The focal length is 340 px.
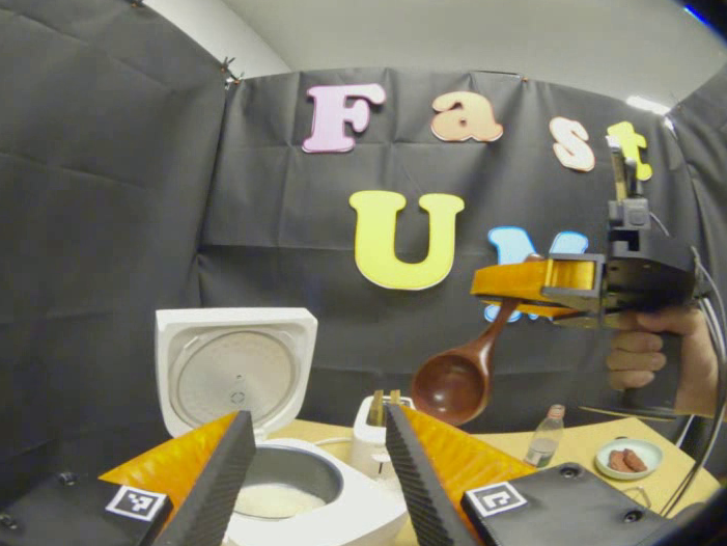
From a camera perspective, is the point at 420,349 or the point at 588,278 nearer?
the point at 588,278

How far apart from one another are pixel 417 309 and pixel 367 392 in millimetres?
332

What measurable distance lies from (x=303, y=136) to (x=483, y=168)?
653 millimetres

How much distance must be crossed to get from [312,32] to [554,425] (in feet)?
9.546

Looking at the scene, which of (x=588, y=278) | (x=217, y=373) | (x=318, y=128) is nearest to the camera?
(x=588, y=278)

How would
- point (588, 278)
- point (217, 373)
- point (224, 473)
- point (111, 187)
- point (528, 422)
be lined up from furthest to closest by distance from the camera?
point (528, 422), point (111, 187), point (217, 373), point (588, 278), point (224, 473)

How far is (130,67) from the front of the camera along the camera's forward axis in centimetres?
63.1

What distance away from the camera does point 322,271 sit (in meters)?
1.036

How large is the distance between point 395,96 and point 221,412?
125.4cm

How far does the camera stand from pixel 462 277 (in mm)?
995

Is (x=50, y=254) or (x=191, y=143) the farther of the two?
(x=191, y=143)

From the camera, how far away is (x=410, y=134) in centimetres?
106.2

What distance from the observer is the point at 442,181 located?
1.036 m

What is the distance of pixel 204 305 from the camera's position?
3.457ft

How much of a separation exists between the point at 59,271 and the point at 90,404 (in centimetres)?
42.2

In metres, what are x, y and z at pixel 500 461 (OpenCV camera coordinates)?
(0.053, 0.076, 0.095)

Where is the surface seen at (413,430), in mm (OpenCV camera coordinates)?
(24, 76, 127)

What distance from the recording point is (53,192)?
50.1 cm

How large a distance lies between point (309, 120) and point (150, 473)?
4.166 ft

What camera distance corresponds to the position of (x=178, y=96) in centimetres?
88.1

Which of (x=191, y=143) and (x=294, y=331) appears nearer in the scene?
(x=294, y=331)

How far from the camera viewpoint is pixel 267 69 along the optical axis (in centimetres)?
202.1

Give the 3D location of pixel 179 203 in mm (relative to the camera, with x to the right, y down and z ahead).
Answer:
(-608, -266, 963)
